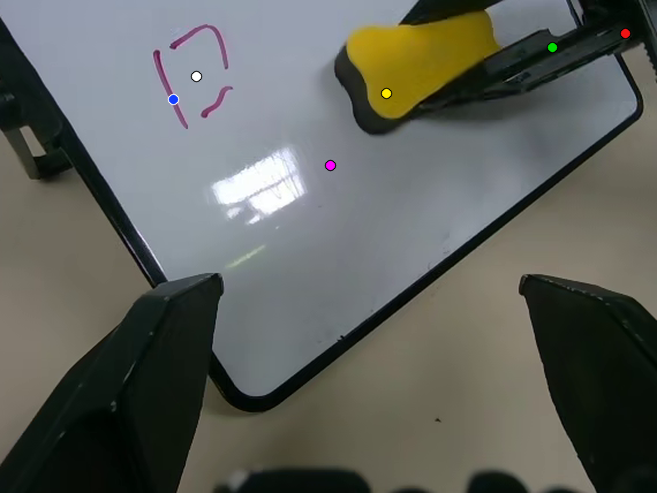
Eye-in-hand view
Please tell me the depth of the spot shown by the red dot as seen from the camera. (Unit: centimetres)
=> 16.8 centimeters
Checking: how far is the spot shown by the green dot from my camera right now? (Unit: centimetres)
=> 16.5 centimeters
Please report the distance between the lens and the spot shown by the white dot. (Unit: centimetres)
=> 15.1 centimeters
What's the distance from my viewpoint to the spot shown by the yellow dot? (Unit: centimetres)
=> 16.8 centimeters
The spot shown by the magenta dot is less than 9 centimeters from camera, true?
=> nope
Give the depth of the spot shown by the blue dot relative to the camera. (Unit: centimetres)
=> 14.7 centimeters
